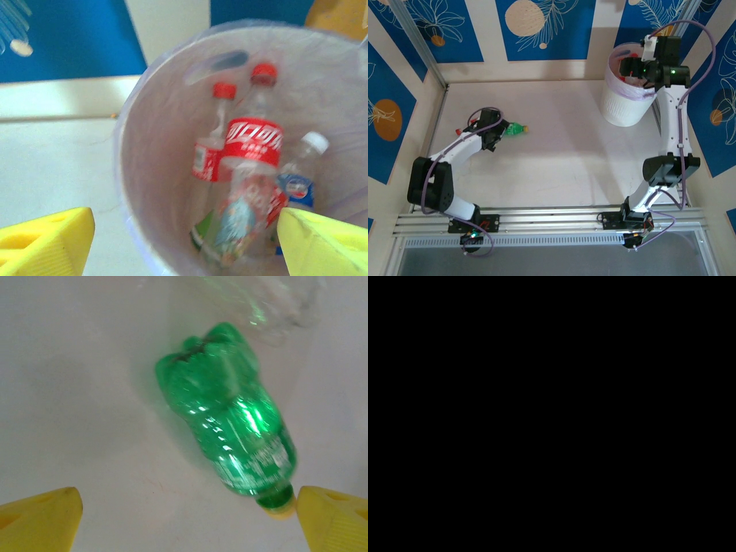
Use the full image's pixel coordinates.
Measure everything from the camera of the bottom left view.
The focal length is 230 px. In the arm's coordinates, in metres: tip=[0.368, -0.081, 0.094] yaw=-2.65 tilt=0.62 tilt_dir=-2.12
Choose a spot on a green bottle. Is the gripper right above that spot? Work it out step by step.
Green bottle: pixel (230, 431)
Where the gripper would land: (131, 451)
Error right in the image ≈ 0.042 m
Error up in the image ≈ 0.019 m
Image right, in the arm's axes = (cos(yaw), sin(yaw)) = (cos(-2.65), sin(-2.65)) = (-0.882, -0.472)
Image up, in the arm's axes = (-sin(yaw), cos(yaw)) = (0.472, -0.882)
Move = error right · image right + error up · image up = 0.042 · (-0.882, -0.472) + 0.019 · (0.472, -0.882) = (-0.028, -0.037) m
New position = tip + move = (0.368, -0.081) + (-0.028, -0.037) = (0.340, -0.118) m
Length of the move = √((-0.028)² + (-0.037)²) = 0.046 m
Lined up (within 0.02 m)? 0.046 ≥ 0.02, so no
